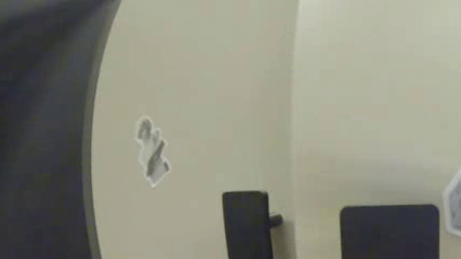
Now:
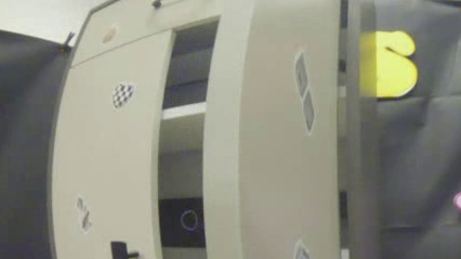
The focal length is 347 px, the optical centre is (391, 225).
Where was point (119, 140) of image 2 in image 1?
[246, 11]
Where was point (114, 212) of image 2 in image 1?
[228, 137]
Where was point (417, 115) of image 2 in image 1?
out of view
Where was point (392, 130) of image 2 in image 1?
out of view
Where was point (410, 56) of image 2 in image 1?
out of view
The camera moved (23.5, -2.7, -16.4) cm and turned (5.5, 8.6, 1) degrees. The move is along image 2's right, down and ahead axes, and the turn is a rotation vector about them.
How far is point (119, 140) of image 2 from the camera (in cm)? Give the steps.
Same point in image 1: (246, 11)
Lens distortion: too large to triangulate
Depth ≈ 35.8 cm
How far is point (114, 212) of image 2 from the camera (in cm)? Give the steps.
Same point in image 1: (228, 137)
Lens distortion: too large to triangulate
Depth ≈ 36.4 cm
